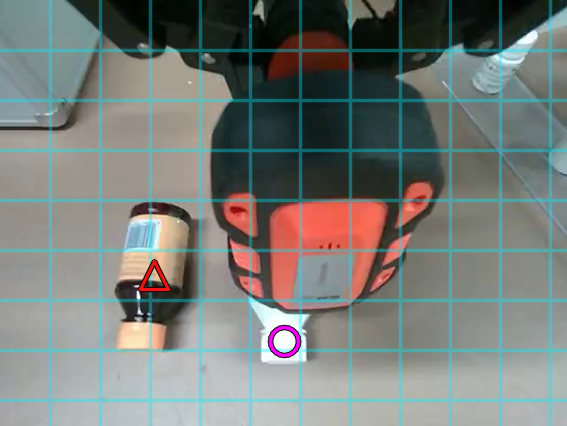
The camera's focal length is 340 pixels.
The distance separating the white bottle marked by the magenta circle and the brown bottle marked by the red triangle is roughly 0.094 m.
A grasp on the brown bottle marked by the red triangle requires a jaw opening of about 0.041 m.
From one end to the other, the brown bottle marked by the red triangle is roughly 0.097 m.
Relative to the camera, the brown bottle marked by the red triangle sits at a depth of 0.223 m.
